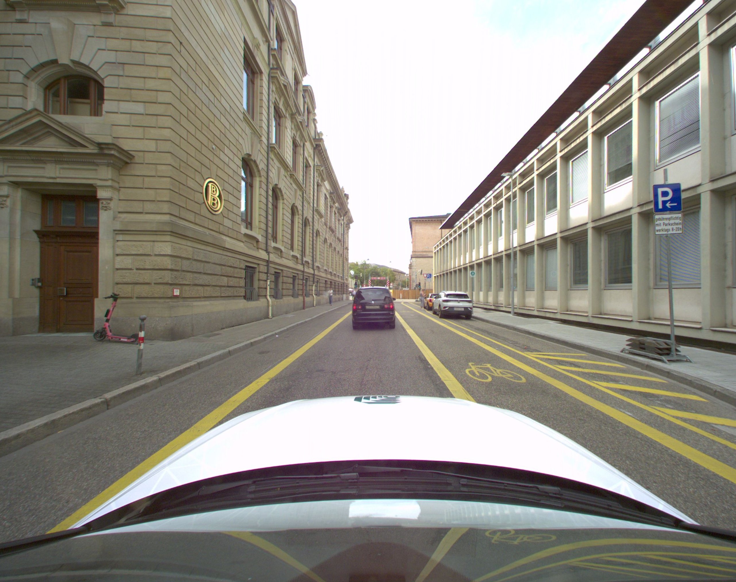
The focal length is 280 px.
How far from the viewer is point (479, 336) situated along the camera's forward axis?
9.59 m

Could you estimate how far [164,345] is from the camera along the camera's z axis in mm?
7122

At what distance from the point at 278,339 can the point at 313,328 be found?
8.17ft

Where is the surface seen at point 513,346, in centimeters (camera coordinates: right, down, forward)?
(415, 155, 789)

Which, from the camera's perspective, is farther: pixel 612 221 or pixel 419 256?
pixel 419 256

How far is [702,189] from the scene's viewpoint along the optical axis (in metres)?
7.06

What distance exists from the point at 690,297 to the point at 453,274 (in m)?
24.8

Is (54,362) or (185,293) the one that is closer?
(54,362)

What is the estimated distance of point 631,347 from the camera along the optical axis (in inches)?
259

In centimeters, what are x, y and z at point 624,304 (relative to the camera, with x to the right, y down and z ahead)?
(911, 46, 977)

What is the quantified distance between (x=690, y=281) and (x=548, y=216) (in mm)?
7655

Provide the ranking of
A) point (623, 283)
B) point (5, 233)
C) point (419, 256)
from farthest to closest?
point (419, 256), point (623, 283), point (5, 233)

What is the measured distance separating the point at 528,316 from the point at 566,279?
129 inches

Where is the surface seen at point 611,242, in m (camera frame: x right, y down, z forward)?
(9.39, -1.83, 10.60)

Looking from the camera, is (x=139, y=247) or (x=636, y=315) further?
(x=636, y=315)

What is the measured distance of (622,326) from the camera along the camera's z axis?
382 inches

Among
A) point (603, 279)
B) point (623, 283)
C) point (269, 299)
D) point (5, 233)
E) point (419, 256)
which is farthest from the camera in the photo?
point (419, 256)

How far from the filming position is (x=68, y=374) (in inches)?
188

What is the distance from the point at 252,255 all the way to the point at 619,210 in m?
14.5

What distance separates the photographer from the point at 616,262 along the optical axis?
1076cm

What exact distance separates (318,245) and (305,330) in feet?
61.0

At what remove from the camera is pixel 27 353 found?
5969 mm

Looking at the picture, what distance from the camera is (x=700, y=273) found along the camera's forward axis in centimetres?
711
